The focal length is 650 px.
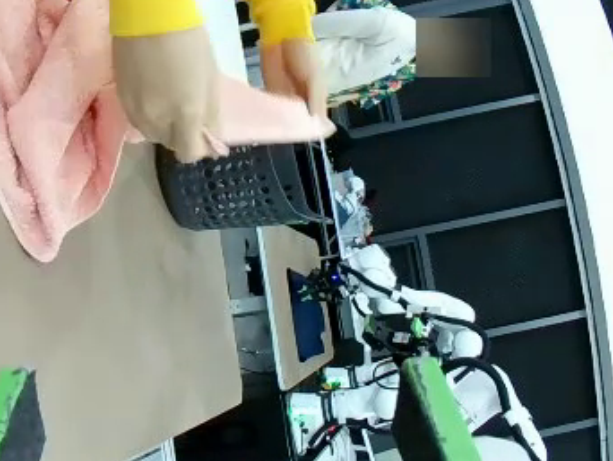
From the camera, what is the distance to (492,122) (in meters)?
4.051

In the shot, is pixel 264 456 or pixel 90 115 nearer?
pixel 90 115

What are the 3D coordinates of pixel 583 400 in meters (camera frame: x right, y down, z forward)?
(1.759, 1.069, 3.773)

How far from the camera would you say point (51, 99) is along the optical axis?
2.104 ft

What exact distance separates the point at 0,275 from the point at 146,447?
341mm

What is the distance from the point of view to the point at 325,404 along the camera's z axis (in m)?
2.269

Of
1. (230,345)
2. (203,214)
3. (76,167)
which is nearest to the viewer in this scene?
(76,167)

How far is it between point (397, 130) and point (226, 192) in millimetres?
3326

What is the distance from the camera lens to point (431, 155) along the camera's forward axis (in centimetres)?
414.0

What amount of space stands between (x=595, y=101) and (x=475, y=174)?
0.912 metres

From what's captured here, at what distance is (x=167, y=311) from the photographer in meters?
0.949

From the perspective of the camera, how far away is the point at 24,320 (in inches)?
23.23

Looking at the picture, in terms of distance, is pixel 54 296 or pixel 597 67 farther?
pixel 597 67

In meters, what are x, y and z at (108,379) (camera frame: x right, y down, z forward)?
(-0.232, 0.179, 0.736)

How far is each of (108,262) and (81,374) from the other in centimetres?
16.6

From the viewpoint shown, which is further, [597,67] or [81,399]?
[597,67]

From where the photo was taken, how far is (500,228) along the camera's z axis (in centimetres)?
399.6

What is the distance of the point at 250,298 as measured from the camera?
2.100m

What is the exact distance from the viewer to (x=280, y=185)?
39.61 inches

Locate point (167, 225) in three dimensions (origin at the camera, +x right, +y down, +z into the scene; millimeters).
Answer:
(-217, -8, 1007)

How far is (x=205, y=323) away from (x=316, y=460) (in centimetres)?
130.1

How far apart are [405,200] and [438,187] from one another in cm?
22.3

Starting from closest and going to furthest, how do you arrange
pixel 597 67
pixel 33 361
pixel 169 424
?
pixel 33 361 < pixel 169 424 < pixel 597 67
